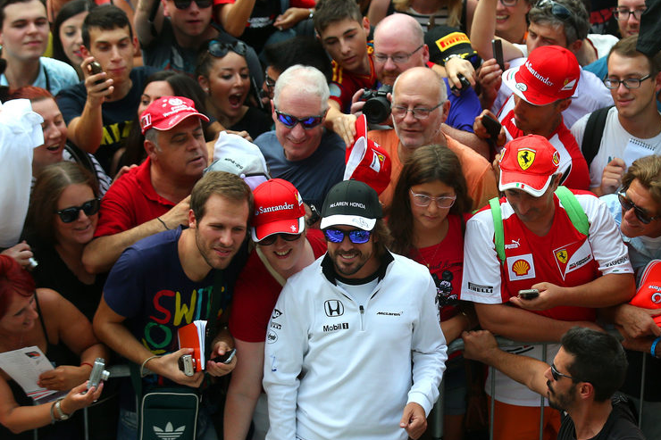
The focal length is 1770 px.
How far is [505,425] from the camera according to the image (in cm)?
899

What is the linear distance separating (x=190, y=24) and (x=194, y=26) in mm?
29

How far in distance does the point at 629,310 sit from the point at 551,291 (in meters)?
0.50

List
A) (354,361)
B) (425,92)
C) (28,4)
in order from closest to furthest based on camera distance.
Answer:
(354,361) → (425,92) → (28,4)

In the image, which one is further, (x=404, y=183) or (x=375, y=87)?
(x=375, y=87)

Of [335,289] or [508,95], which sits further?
[508,95]

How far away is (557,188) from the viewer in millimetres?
8965

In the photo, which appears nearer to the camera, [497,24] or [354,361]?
[354,361]

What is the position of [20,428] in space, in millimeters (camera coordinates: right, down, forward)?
(-1385, 933, 7902)

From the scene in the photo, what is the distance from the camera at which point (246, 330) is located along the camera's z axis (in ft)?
27.0

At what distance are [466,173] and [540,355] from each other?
1.14 metres

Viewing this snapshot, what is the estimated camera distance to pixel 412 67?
10.7 meters

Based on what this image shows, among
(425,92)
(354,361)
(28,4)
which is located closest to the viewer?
(354,361)

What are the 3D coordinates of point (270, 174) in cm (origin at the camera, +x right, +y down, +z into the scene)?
(-34, -26, 993)

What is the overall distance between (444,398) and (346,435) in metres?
1.08

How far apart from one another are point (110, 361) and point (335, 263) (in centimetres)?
130

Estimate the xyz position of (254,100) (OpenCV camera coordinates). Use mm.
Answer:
(-506, -794, 11725)

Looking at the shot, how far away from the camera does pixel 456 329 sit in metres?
8.78

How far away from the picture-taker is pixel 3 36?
11.1m

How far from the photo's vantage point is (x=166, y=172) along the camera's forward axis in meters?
9.28

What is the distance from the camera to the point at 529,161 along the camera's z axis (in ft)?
27.4

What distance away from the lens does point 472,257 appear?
28.5 feet

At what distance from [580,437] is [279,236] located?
163 cm
